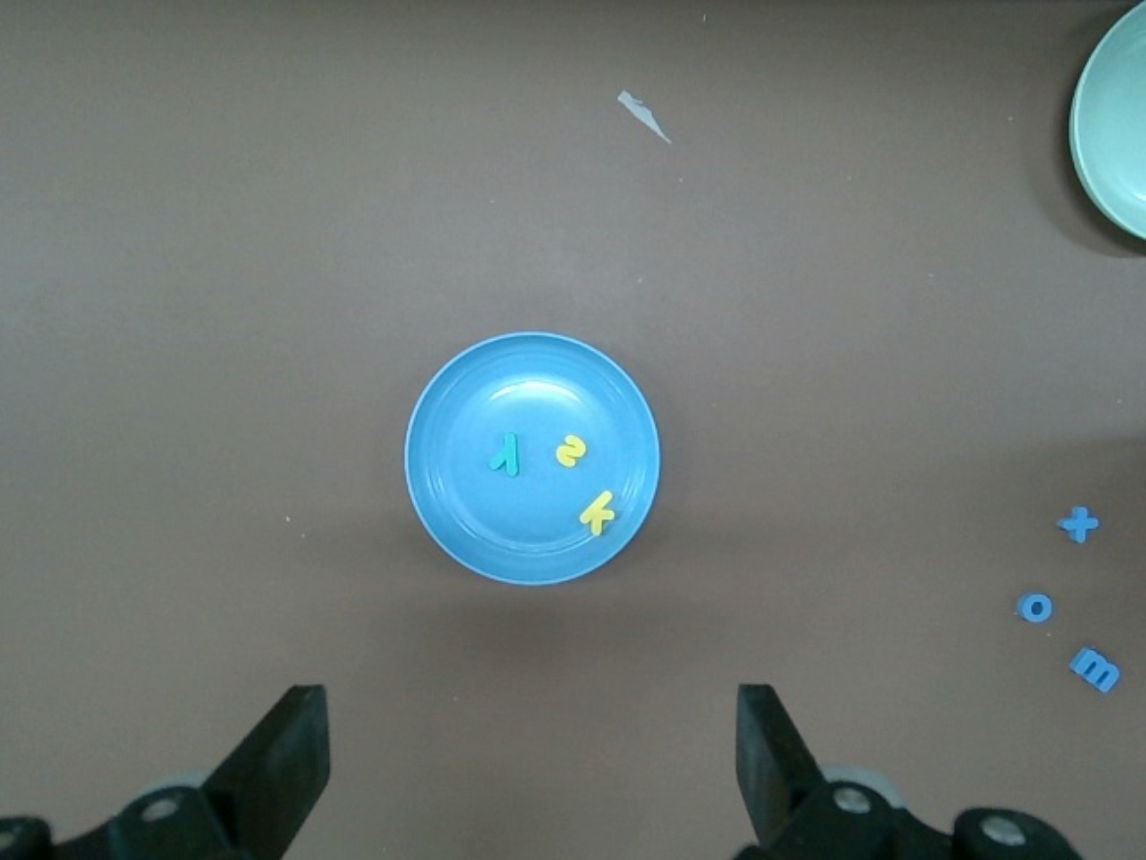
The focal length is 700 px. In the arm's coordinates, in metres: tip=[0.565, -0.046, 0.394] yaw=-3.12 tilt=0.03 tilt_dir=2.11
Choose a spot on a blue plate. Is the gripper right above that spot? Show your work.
Blue plate: at (530, 438)
Going straight down, the gripper lands at: (560, 461)
Offset right in the image ≈ -0.023 m
Offset up in the image ≈ 0.018 m
Image right, in the arm's axes = (cos(yaw), sin(yaw)) = (cos(-3.12), sin(-3.12)) = (-1.000, -0.022)
Image up, in the arm's axes = (-sin(yaw), cos(yaw)) = (0.022, -1.000)
Move = offset right × image right + offset up × image up = -0.023 × (-1.000, -0.022) + 0.018 × (0.022, -1.000) = (0.023, -0.017) m
New position = tip + move = (0.565, -0.046) + (0.023, -0.017) = (0.588, -0.063) m
Length of the move = √(0.023² + (-0.017)²) = 0.029 m
Lined up (within 0.02 m)? 0.029 ≥ 0.02, so no
